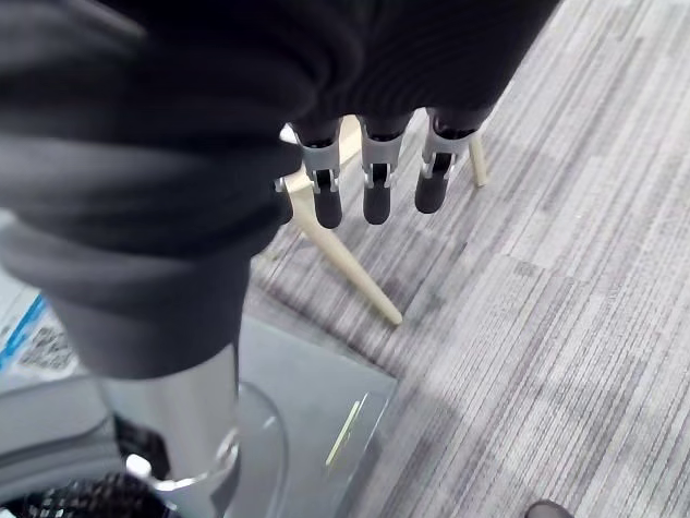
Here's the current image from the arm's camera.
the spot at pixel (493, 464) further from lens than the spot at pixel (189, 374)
yes

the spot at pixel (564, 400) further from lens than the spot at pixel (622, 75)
no

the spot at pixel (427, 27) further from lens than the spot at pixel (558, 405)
no

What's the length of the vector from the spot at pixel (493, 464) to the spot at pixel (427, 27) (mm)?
600

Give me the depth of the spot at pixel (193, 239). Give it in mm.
57

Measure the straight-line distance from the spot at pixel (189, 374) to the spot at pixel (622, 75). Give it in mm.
924

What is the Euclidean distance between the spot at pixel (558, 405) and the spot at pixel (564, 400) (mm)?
10

